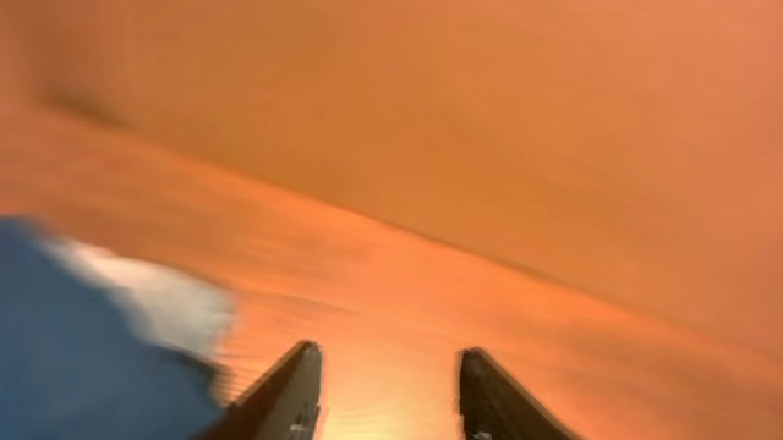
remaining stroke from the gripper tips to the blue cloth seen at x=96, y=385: 5.8in
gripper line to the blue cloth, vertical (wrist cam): 7.0in down
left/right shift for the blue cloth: 9.1in left
